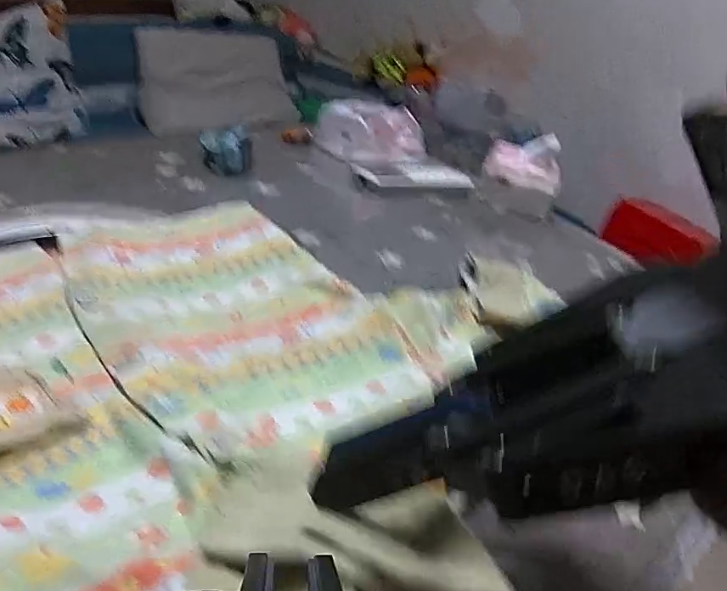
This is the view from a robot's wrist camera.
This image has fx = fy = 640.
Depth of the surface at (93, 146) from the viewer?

64.7 centimeters

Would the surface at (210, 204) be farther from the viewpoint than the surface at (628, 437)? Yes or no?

Yes

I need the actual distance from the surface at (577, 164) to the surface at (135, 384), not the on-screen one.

201.5 centimeters

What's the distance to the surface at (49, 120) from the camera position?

179.2 centimeters

